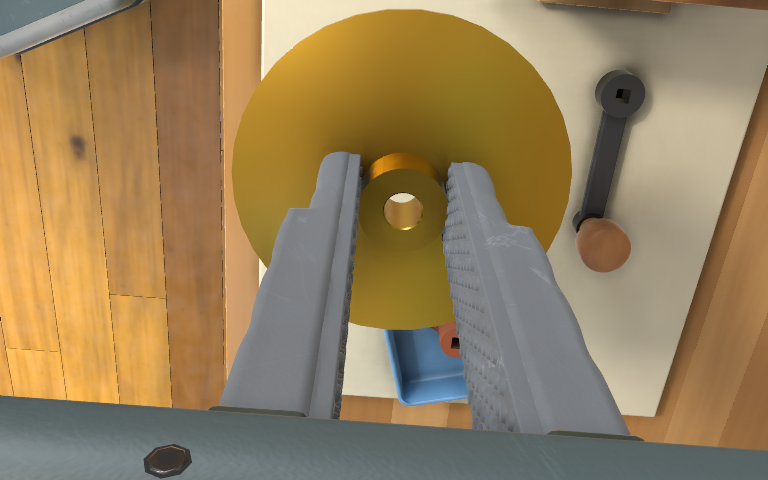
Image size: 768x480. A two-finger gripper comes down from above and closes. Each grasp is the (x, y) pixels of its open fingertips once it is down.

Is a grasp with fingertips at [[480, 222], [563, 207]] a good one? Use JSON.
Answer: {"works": false, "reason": "finger_hits_object"}

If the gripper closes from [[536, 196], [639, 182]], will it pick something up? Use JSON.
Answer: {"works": false, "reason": "slips"}

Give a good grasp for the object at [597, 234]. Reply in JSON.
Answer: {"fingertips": [[556, 253], [631, 208]]}

